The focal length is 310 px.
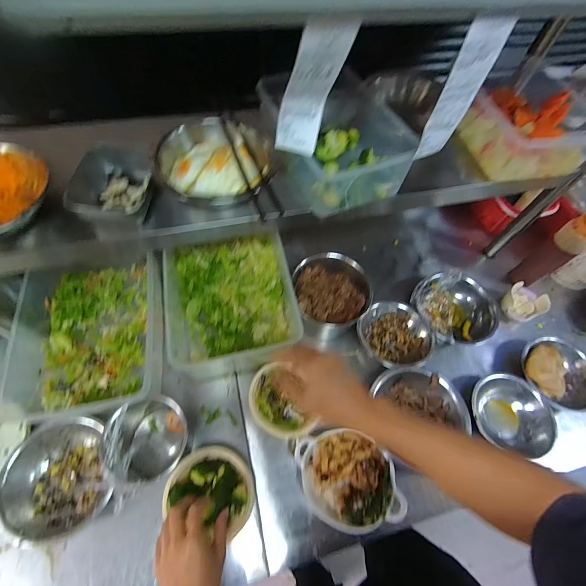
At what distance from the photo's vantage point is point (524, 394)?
636mm

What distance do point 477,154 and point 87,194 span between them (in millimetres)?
673

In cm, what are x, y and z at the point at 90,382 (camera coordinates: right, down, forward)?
(-41.3, 18.3, 62.4)

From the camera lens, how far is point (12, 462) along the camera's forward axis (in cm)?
52.6

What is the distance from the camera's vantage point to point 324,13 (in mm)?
285

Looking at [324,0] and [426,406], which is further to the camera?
[426,406]

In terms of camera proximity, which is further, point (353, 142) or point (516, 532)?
point (353, 142)

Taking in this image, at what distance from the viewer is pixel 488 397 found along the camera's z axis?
25.10 inches

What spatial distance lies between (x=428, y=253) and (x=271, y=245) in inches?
17.89

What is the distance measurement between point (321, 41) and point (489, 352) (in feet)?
2.378

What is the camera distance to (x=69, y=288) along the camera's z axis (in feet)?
2.308

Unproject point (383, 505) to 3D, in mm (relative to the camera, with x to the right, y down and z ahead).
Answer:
(156, 364, 507)

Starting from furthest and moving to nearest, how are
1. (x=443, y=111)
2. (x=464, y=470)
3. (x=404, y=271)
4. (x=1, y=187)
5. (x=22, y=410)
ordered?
(x=404, y=271) → (x=22, y=410) → (x=1, y=187) → (x=443, y=111) → (x=464, y=470)

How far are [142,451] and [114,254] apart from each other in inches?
17.61

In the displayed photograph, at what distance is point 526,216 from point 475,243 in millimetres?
146

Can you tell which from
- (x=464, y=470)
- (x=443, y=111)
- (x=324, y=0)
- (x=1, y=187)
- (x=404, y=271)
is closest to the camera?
(x=324, y=0)

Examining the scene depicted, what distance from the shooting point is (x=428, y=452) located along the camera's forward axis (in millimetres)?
347

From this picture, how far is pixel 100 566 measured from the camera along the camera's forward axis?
0.489 metres

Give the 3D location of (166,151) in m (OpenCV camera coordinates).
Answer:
(-0.189, -0.211, 0.467)

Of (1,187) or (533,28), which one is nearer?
(1,187)

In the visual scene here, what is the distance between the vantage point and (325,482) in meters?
0.524

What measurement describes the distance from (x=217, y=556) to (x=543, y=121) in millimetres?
938

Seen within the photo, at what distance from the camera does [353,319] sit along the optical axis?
0.665 meters
